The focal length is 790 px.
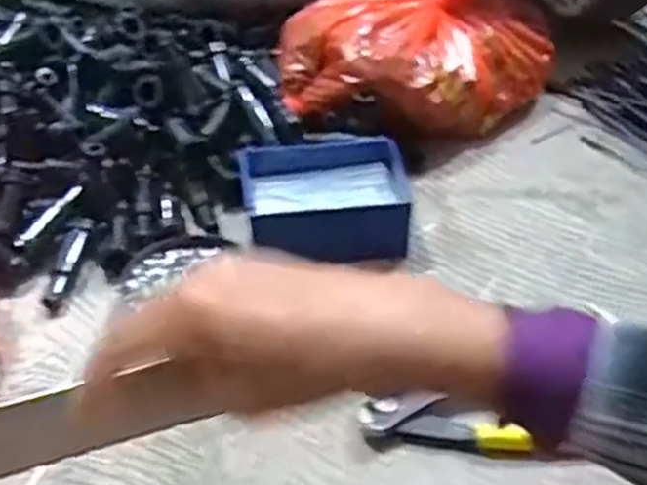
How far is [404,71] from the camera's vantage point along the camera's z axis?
0.584 metres

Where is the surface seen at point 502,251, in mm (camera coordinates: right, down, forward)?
(126, 6, 549)

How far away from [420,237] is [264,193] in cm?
11.6

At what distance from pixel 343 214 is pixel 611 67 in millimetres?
375

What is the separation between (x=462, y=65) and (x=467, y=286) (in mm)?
199

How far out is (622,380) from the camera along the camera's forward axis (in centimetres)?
27.7

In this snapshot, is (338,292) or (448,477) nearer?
(338,292)

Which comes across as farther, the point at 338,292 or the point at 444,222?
the point at 444,222

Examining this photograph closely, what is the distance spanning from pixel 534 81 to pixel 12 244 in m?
0.438

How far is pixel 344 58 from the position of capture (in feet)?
1.939

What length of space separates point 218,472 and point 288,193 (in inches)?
8.85

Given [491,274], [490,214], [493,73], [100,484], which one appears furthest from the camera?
[493,73]

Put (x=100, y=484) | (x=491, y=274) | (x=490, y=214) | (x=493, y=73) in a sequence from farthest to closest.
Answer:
(x=493, y=73) → (x=490, y=214) → (x=491, y=274) → (x=100, y=484)

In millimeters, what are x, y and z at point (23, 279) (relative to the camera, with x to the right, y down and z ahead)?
(-196, 24, 519)

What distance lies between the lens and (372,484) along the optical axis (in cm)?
40.1

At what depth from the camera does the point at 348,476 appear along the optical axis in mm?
405

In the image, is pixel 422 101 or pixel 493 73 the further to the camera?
pixel 493 73

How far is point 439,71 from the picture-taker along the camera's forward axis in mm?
607

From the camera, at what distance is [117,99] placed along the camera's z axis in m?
0.652

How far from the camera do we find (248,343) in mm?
283

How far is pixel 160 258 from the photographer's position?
530 millimetres

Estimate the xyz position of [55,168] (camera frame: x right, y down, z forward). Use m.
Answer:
(-0.191, -0.053, 0.565)

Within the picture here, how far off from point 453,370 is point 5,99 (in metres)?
0.445
